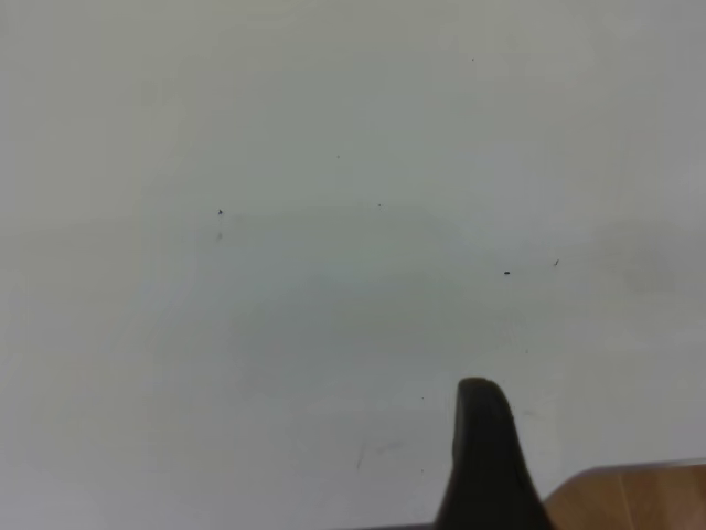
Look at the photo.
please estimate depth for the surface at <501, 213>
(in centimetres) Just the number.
49
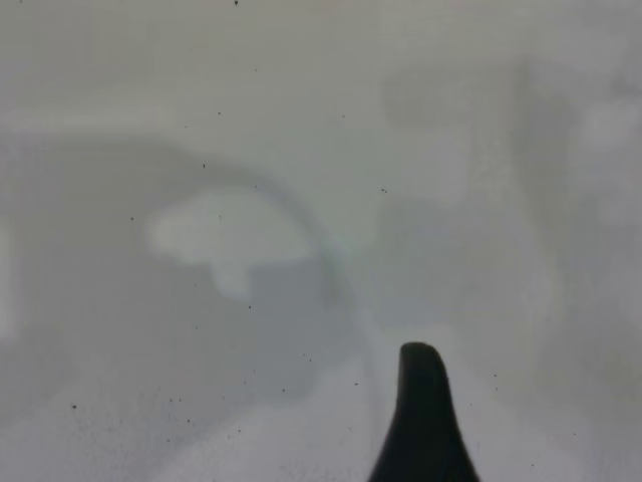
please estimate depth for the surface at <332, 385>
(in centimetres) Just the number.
26
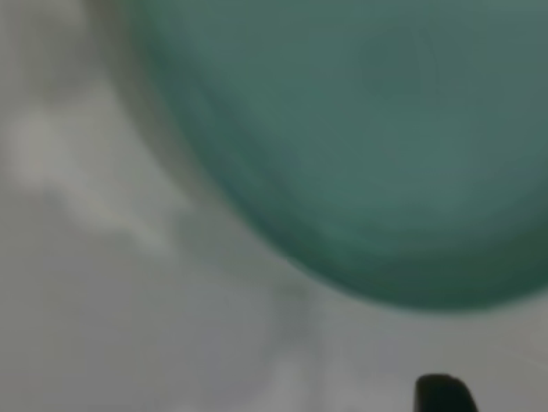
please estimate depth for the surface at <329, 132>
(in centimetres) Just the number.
25
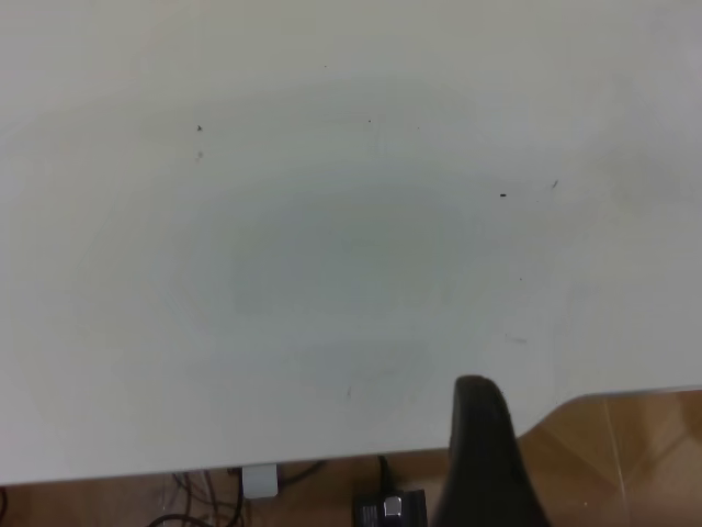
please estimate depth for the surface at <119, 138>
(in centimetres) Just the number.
46
